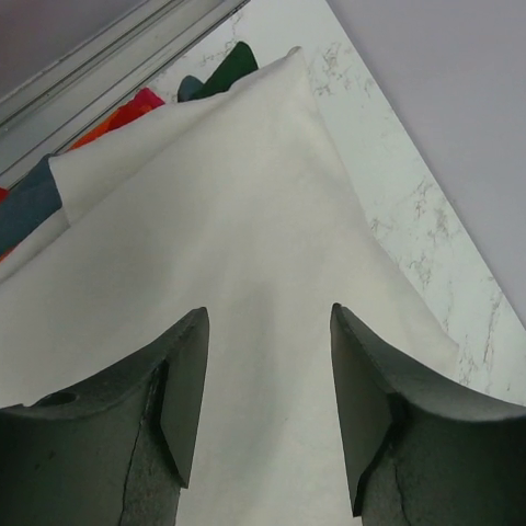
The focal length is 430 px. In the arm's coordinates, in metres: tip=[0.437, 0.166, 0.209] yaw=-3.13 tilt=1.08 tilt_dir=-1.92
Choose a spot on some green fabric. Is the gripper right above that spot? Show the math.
Green fabric: at (238, 65)
Going straight down, the gripper lands at: (203, 314)
Error right in the picture ≈ 0.020 m
Error up in the picture ≈ 0.129 m
Picture right, in the arm's axes = (cos(yaw), sin(yaw)) = (cos(-3.13), sin(-3.13)) = (-1.000, -0.012)
Picture up, in the arm's axes = (-sin(yaw), cos(yaw)) = (0.012, -1.000)
Move = error right × picture right + error up × picture up = 0.020 × (-1.000, -0.012) + 0.129 × (0.012, -1.000) = (-0.018, -0.129) m
New position = tip + move = (0.437, 0.166) + (-0.018, -0.129) = (0.419, 0.037) m
Distance to move = √((-0.018)² + (-0.129)²) = 0.130 m
Lined up (within 0.02 m)? 0.130 ≥ 0.02, so no
